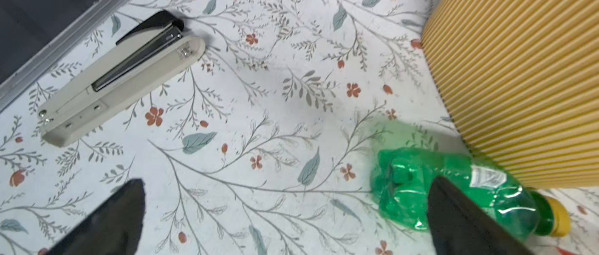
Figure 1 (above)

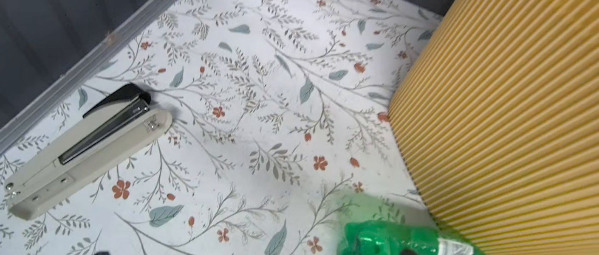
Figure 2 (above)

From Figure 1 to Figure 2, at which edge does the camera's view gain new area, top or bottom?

top

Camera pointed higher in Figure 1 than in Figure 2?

no

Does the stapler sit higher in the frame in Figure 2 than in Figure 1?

no

